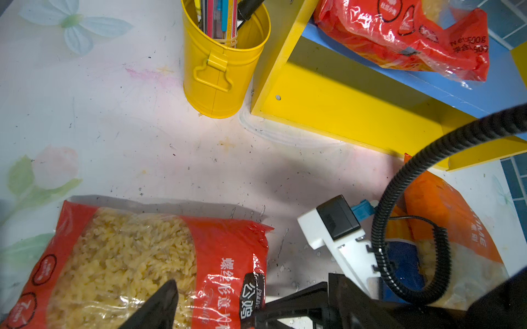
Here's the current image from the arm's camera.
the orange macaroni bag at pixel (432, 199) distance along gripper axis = 19.9 cm.
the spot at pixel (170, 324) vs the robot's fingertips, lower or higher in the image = Lower.
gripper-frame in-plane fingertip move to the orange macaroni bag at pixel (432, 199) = 30.0 cm right and 7.8 cm down.
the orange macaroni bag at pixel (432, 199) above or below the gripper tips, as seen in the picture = Above.
